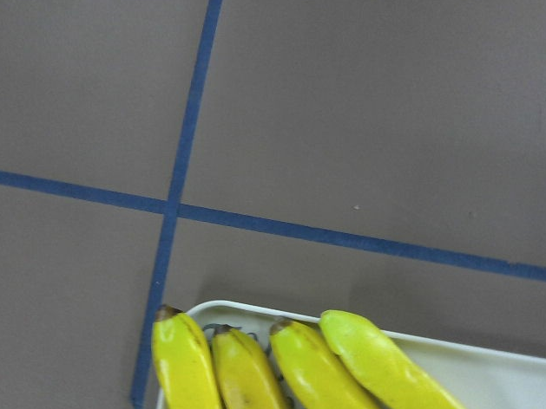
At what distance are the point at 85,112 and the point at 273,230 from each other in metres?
0.163

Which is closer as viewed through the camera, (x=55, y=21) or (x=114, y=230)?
(x=114, y=230)

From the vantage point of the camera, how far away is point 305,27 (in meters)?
0.298

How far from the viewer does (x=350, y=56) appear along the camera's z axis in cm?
29.4

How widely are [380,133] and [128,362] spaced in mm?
235

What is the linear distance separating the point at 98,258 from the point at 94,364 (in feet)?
0.235

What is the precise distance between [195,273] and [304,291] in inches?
2.98

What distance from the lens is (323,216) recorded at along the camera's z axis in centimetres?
28.0

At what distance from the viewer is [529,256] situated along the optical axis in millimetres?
271

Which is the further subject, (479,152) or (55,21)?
(55,21)

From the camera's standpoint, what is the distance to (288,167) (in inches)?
11.24

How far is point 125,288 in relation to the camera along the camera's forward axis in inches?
11.00

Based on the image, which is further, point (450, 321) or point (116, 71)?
point (116, 71)

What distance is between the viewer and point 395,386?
222 millimetres

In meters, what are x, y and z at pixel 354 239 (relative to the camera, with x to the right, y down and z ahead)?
(0.056, 0.024, 0.277)

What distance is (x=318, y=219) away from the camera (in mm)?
280

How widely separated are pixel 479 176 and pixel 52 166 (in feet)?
0.994

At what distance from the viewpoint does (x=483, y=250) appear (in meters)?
0.273

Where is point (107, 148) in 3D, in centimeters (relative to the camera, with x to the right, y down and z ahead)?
(-12.0, -4.0, 29.3)

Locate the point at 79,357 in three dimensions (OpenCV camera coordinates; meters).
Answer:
(-0.132, 0.105, 0.275)

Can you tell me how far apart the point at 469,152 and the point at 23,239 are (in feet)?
1.050
